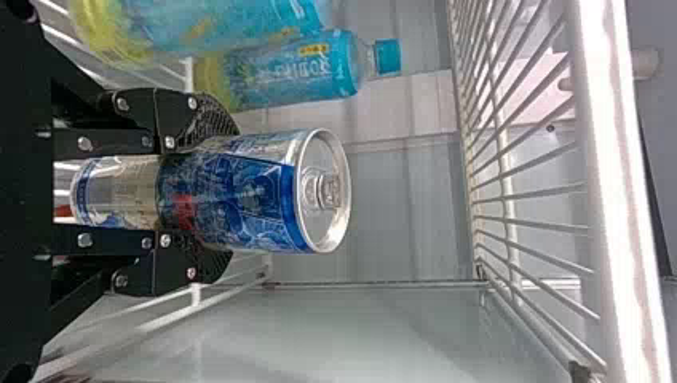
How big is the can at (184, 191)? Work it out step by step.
Real size ≈ 13.6 cm
Endpoints: (72, 191), (350, 191)
Apparent size = 350 − 72 = 278 px
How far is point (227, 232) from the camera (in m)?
0.144
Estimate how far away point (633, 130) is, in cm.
11.0
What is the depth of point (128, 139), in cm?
12.3
